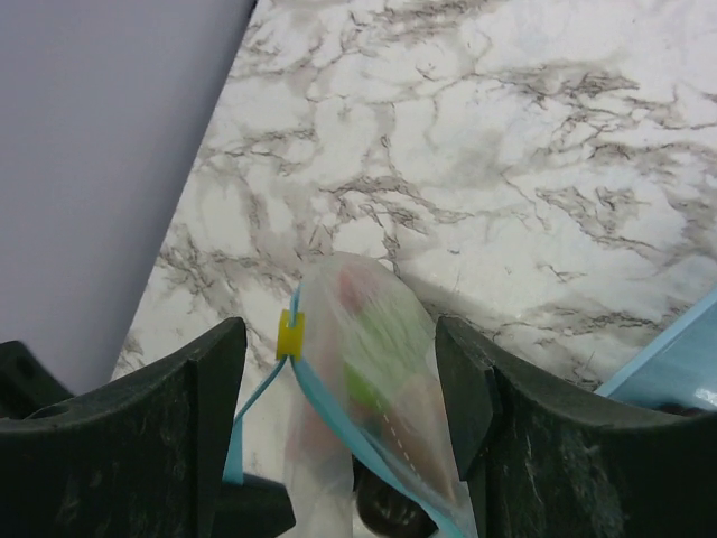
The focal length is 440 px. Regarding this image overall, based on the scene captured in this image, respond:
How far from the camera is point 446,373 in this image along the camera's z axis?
13.1cm

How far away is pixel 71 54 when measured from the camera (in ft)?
1.415

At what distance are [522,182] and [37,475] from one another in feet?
1.156

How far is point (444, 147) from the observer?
1.262 feet

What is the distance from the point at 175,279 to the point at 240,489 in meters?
0.405

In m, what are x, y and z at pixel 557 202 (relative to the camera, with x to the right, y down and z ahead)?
(0.149, -0.052, 0.333)

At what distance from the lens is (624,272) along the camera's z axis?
0.996 ft

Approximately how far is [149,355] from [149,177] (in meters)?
0.218

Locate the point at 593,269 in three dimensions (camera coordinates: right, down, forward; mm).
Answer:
(166, -1, 314)

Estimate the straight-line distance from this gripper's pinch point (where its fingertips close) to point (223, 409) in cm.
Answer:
4.6

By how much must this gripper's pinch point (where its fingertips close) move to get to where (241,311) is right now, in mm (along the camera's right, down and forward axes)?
(-119, 24, 317)

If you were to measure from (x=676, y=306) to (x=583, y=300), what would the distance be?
5.5 centimetres

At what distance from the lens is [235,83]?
1.738ft

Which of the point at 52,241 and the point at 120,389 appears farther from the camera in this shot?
the point at 52,241

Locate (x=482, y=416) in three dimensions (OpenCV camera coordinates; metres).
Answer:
(0.027, 0.032, 0.096)

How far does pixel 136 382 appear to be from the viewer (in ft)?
0.295

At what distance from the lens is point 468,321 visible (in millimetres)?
350

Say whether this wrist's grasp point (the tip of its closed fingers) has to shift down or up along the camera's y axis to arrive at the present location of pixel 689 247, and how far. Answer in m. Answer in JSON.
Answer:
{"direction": "up", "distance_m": 0.034}

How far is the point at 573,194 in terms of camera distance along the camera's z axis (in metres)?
0.328

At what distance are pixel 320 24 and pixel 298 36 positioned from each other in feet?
0.099

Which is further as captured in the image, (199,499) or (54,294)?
(54,294)

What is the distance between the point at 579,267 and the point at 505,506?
0.897ft

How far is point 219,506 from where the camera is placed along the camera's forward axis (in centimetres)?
15.6

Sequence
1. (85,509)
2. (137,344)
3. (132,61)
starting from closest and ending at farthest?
(85,509), (132,61), (137,344)

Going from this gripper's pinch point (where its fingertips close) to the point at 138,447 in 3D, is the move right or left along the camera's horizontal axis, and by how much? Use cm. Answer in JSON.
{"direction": "left", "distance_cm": 3.1}

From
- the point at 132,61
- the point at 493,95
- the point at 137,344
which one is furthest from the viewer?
the point at 137,344

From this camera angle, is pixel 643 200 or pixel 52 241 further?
pixel 52 241
